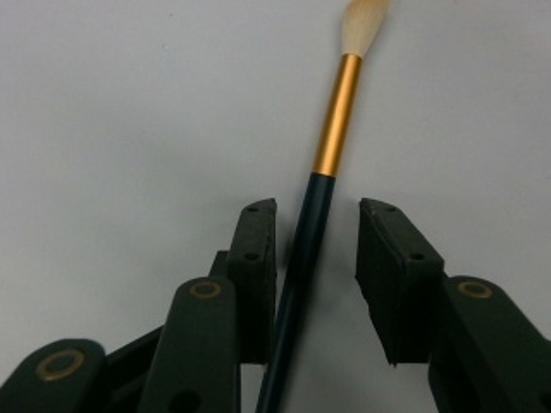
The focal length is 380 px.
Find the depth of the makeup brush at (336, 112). Approximately 10.4 cm.
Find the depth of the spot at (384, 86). Approximately 10.8 cm.
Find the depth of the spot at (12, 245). Approximately 11.4 cm.
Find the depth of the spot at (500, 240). Approximately 10.5 cm.
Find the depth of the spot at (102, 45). Approximately 11.3 cm.
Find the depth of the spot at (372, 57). Approximately 10.8 cm.
